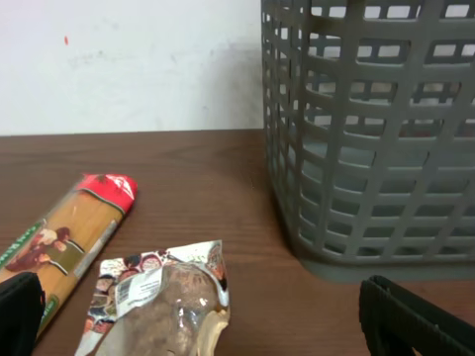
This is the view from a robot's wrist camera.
the orange spaghetti packet near (x=57, y=248) depth: 29.8 cm
the orange spaghetti packet near (x=57, y=248) sideways distance from gripper: Left by 13.5 cm
